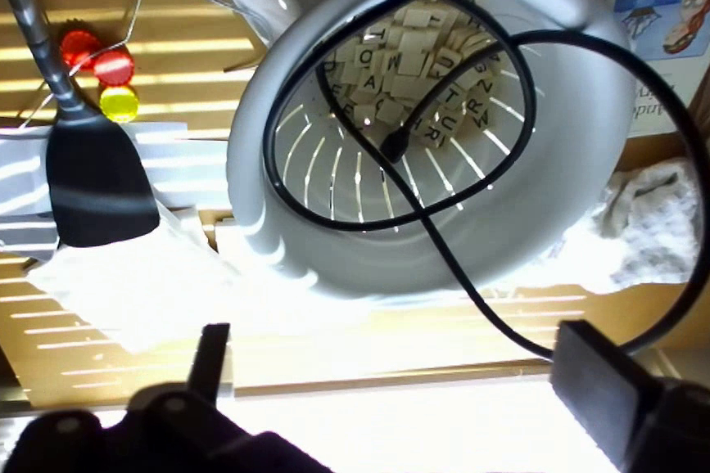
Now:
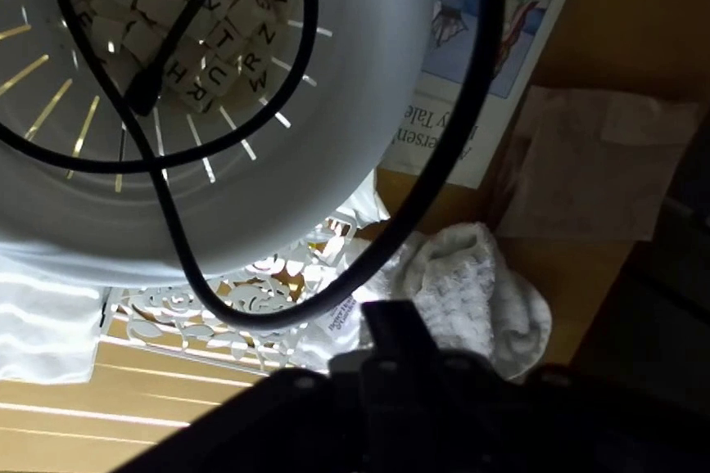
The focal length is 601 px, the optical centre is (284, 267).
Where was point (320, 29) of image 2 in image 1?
[537, 91]
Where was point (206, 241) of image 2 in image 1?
[475, 265]
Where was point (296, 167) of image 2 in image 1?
[530, 202]
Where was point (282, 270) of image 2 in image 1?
hidden
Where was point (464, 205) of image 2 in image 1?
[663, 142]
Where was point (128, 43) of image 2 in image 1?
[380, 116]
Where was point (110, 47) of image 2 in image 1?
[367, 121]
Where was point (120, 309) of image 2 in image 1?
hidden
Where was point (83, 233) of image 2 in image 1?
[393, 278]
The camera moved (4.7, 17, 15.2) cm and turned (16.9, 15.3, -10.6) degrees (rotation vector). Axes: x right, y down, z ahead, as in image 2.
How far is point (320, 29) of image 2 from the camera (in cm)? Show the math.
Match in image 1: (537, 91)
Lens distortion: small
With the camera's turn undone = (537, 91) rotated by (-16.9, -15.3, 10.6) degrees = (368, 309)
Parallax in y = 309 - 29 = 280 px
Pixels from centre = 309 - 267 = 42 px
Depth = (focal length · move down - pixels from centre · move ahead) / parallax = (601 · 17 - 42 · 15.2) / 280 = (10217 - 638.4) / 280 = 9578.6 / 280 = 34.2 cm
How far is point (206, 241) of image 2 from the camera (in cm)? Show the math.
Match in image 1: (475, 265)
Lens distortion: small
With the camera's turn undone = (475, 265) rotated by (-16.9, -15.3, 10.6) degrees = (294, 464)
Parallax in y = 464 - 241 = 223 px
Pixels from centre = 464 - 267 = 197 px
Depth = (focal length · move down - pixels from centre · move ahead) / parallax = (601 · 17 - 197 · 15.2) / 223 = (10217 - 2994.4) / 223 = 7222.6 / 223 = 32.4 cm
